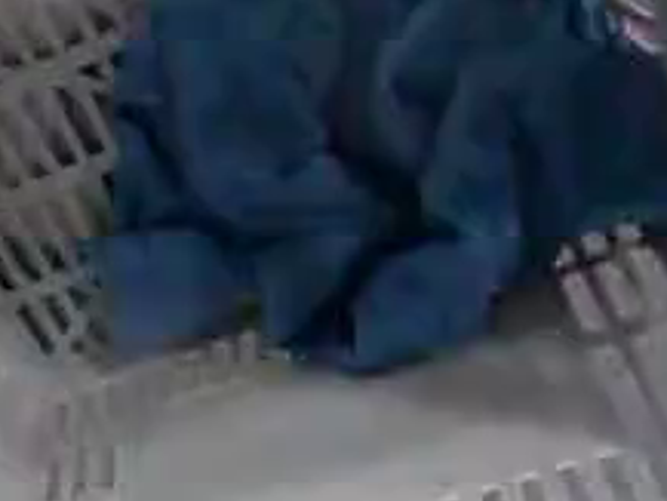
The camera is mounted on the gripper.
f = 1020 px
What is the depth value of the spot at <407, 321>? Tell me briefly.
Roughly 21.5 inches from the viewpoint.
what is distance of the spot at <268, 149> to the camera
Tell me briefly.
21.5 inches from the camera.
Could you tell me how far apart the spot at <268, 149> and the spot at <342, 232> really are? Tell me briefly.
The distance is about 2.4 inches.
